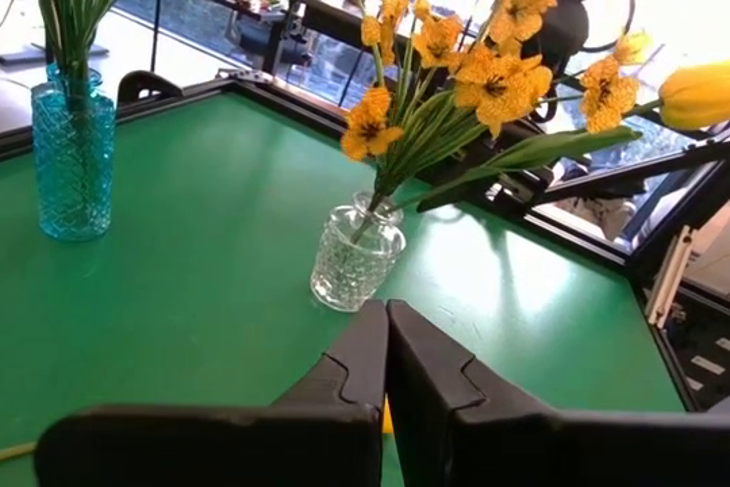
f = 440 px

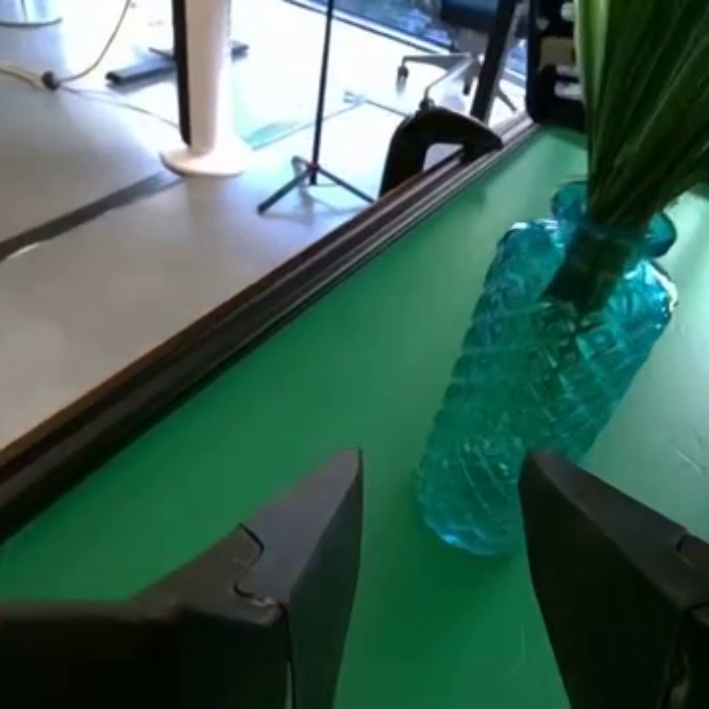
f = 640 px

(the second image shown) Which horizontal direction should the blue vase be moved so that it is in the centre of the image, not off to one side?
Left.
